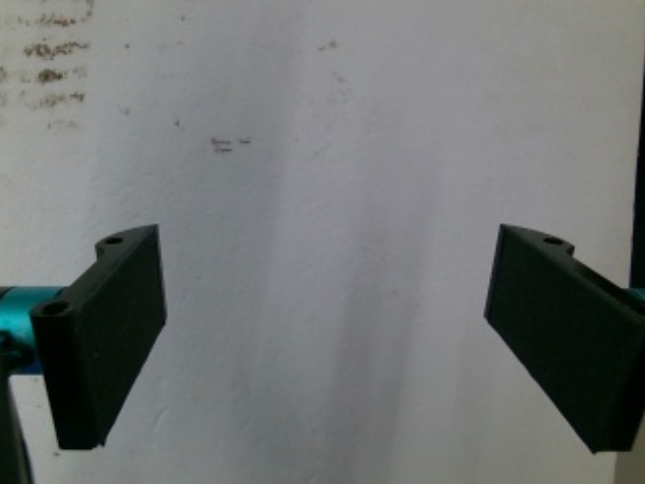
[request] Which is the far one, the spot at (502, 303) or the spot at (297, 305)? Format: JSON
[reply] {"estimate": "spot at (297, 305)"}
[request] camera to the spot at (406, 35) distance pls
In metres, please. Format: JSON
[reply] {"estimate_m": 0.178}
[request] How far away does the spot at (162, 196) sit from the point where this was shot? In metres, please. Format: JSON
[reply] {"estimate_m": 0.175}
[request] How far off is the spot at (93, 208) from the spot at (297, 305)? In metres, please. Format: JSON
[reply] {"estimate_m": 0.094}
[request] Estimate, in the real 3D scene, the distance from the spot at (440, 91) to the spot at (557, 130). In metres, please. Format: JSON
[reply] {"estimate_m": 0.048}
[request] How much distance separates the camera from the spot at (440, 91)? In metres, please. Format: JSON
[reply] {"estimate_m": 0.178}
